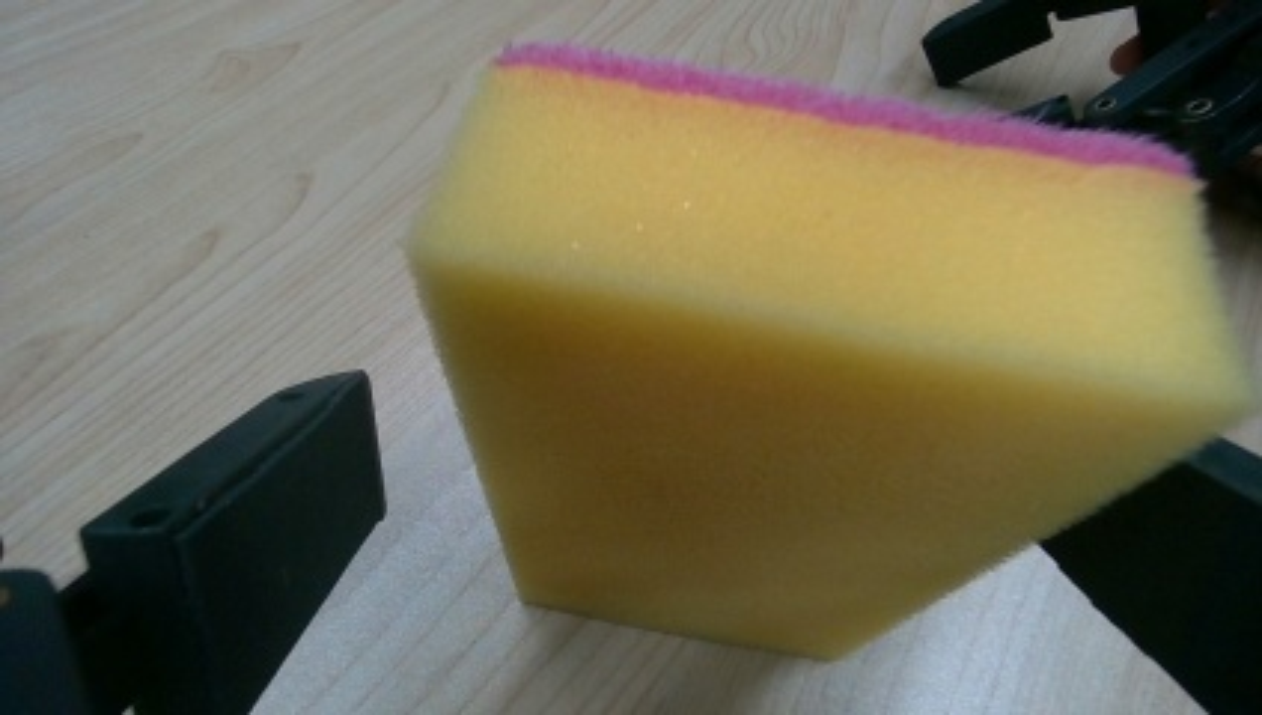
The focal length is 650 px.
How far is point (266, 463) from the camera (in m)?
0.07
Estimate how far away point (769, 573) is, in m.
0.10
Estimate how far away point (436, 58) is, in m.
0.25
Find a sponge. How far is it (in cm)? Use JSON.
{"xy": [828, 323], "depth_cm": 5.2}
